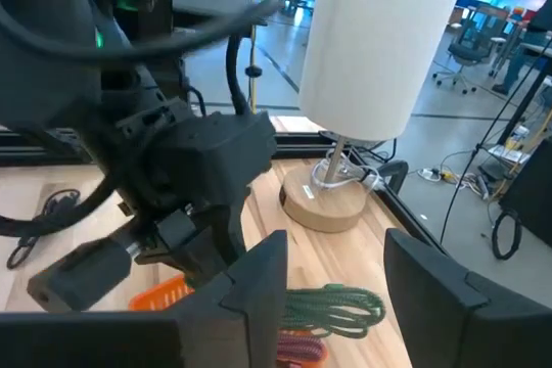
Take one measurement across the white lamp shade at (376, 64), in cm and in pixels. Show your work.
Actual size: about 14.6 cm
Opposite edges: (307, 52), (426, 73)
Size in the image = sqrt((426 - 307)^2 + (73 - 52)^2) = 121 px
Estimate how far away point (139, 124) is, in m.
0.188
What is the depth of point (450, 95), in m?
4.554
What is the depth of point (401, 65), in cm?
37.3
